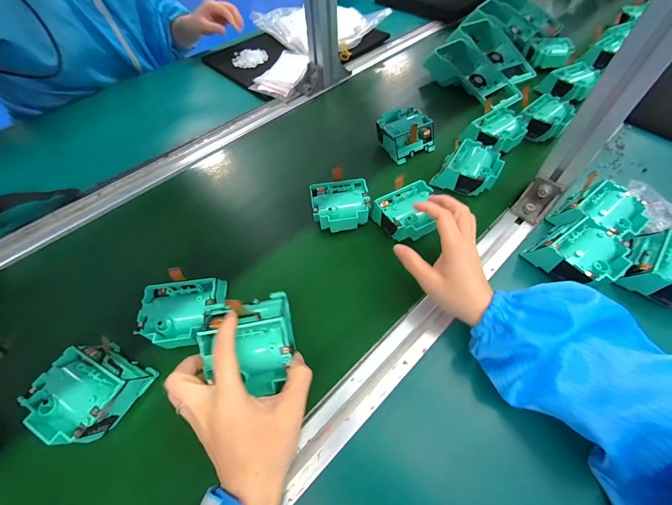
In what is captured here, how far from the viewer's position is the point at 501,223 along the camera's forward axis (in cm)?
40.9

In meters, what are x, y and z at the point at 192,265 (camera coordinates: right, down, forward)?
(-0.358, 0.032, 0.770)

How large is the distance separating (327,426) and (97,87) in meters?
0.764

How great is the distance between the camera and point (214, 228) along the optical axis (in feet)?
2.635

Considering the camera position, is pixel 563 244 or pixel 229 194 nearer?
pixel 563 244

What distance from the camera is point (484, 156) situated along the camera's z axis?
0.433 meters

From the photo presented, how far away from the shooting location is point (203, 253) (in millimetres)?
792

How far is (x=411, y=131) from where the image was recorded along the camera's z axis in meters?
0.472

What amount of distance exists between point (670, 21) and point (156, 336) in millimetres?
526

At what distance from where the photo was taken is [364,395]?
293 millimetres

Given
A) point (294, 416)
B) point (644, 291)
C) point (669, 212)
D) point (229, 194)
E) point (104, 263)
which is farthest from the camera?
point (229, 194)

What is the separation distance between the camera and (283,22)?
2.226ft

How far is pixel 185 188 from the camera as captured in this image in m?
0.735

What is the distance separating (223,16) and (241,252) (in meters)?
0.531

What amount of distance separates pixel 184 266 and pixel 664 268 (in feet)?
2.739

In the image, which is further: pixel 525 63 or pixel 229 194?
pixel 229 194

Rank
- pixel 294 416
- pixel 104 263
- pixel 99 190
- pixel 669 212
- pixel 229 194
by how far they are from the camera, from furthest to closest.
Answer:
pixel 229 194 > pixel 104 263 > pixel 99 190 > pixel 669 212 > pixel 294 416

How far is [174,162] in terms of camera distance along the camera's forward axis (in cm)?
50.3

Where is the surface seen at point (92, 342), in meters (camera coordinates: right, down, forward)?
(-0.438, 0.162, 0.556)

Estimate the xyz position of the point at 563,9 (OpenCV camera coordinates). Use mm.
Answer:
(660, -706, 899)

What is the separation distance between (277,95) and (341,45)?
0.197 m

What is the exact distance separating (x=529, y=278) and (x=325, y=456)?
0.290 meters

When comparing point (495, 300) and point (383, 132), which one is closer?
point (495, 300)
